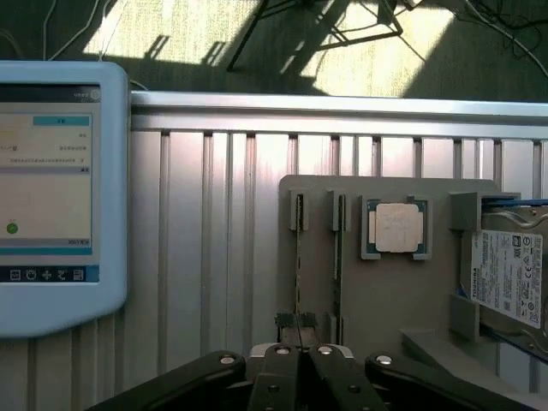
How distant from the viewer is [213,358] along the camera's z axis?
0.317 feet

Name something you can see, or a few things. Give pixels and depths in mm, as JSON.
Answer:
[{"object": "square silvery processor", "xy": [397, 227], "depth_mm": 298}, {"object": "pendant", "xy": [51, 188], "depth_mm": 276}]

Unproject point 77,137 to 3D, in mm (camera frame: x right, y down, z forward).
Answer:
(-161, -60, 276)

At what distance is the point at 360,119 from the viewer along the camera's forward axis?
0.319 m

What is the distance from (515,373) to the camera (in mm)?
321

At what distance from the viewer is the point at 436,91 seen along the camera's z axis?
3.855ft

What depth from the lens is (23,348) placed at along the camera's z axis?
30.3 cm

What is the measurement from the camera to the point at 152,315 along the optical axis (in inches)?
12.13

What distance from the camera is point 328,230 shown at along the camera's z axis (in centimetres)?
30.9

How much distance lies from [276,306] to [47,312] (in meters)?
0.191

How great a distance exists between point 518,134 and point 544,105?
0.125ft

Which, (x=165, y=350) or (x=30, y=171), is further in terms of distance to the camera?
(x=165, y=350)

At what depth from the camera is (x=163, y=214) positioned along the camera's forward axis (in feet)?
1.019

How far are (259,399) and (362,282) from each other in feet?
0.819

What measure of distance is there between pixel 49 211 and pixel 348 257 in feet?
0.853

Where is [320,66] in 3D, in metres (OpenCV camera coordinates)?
(0.164, -0.495, 1.158)

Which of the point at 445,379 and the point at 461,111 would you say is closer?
the point at 445,379

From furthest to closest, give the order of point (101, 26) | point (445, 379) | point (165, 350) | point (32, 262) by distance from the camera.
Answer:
1. point (101, 26)
2. point (165, 350)
3. point (32, 262)
4. point (445, 379)
